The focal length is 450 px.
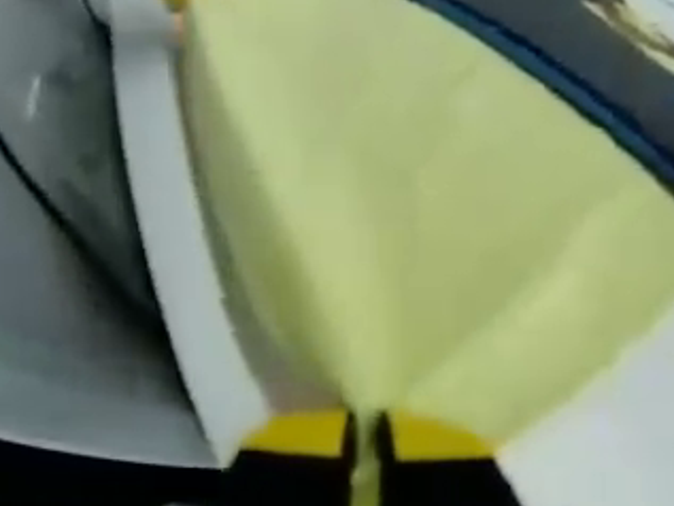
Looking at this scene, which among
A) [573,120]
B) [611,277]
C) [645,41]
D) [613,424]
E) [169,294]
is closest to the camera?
[613,424]

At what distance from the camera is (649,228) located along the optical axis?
0.549ft

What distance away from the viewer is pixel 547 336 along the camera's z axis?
0.483ft

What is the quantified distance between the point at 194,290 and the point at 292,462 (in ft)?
0.37

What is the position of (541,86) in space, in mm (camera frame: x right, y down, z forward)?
(120, -96, 230)

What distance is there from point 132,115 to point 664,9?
0.53 meters

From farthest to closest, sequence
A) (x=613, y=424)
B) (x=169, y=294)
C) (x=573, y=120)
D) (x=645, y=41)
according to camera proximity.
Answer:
(x=645, y=41) > (x=573, y=120) > (x=169, y=294) > (x=613, y=424)

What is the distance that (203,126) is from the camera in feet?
0.76

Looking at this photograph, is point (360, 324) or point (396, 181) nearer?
point (360, 324)

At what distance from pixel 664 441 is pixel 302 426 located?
0.13 m

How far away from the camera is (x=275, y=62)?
0.810 ft

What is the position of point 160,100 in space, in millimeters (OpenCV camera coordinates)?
(-115, -95, 261)

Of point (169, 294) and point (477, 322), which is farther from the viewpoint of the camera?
point (169, 294)

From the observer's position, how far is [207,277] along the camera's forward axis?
0.611 feet

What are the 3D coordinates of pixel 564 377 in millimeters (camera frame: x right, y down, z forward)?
(80, 47, 141)

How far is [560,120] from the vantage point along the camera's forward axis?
21.1cm

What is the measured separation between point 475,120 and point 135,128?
200 millimetres

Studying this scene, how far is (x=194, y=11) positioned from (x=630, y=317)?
0.31 m

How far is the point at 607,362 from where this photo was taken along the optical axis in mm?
142

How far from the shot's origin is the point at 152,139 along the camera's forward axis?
24.1 centimetres

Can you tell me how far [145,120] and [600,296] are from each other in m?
0.26

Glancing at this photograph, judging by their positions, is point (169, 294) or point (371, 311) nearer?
point (371, 311)

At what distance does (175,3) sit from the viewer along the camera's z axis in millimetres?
274
